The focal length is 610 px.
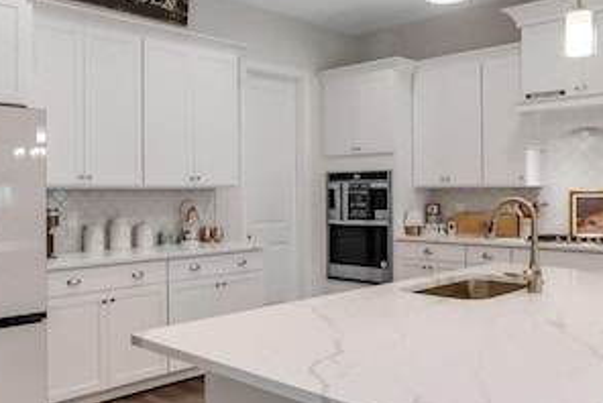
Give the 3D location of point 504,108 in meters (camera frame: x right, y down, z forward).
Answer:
(1.58, -0.73, 4.91)

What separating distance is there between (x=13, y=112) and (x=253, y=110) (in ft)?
8.83

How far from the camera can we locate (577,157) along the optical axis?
482 cm

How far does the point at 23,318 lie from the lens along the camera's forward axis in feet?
9.81

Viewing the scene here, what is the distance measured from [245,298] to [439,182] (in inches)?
77.3

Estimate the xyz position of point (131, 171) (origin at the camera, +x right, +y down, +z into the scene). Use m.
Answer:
(-1.17, -0.20, 4.11)

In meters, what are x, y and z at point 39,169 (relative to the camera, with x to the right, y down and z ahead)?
(-1.35, -0.16, 3.05)

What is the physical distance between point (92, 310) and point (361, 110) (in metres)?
2.99

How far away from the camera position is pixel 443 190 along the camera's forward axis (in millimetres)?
5614

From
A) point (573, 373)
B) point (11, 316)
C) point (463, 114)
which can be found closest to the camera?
point (573, 373)

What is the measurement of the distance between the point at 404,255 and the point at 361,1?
2.17m

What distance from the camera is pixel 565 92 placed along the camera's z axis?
14.7ft

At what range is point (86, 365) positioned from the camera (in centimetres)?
352

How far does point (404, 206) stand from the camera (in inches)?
210

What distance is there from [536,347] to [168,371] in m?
2.87

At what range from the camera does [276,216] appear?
553cm

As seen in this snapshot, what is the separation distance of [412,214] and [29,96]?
3300mm

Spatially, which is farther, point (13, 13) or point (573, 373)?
point (13, 13)

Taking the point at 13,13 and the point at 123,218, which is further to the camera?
the point at 123,218

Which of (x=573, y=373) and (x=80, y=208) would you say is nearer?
(x=573, y=373)

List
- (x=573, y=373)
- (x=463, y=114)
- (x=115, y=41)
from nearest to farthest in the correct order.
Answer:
(x=573, y=373), (x=115, y=41), (x=463, y=114)

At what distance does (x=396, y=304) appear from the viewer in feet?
7.37

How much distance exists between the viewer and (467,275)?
286 cm
